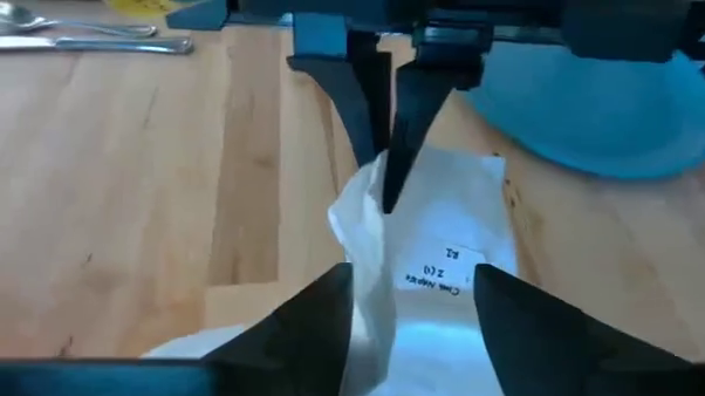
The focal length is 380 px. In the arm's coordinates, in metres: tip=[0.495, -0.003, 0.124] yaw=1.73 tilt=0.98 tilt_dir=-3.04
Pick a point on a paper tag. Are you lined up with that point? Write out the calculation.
Paper tag: at (436, 267)
Spot straight below the gripper: (377, 382)
Gap right in the picture: about 0.034 m
Gap up in the picture: about 0.062 m
Picture right, in the arm's axes = (cos(yaw), sin(yaw)) = (cos(1.73), sin(1.73)) = (-0.159, 0.987)
Picture up, in the arm's axes = (-sin(yaw), cos(yaw)) = (-0.987, -0.159)
Move = gap right * picture right + gap up * picture up = 0.034 * (-0.159, 0.987) + 0.062 * (-0.987, -0.159) = (-0.067, 0.024) m
Goal = tip + move = (0.495, -0.003) + (-0.067, 0.024) = (0.428, 0.021) m
Length of the move = sqrt((-0.067)^2 + 0.024^2) = 0.071 m
Lined up (within 0.02 m)? 0.071 >= 0.02, so no
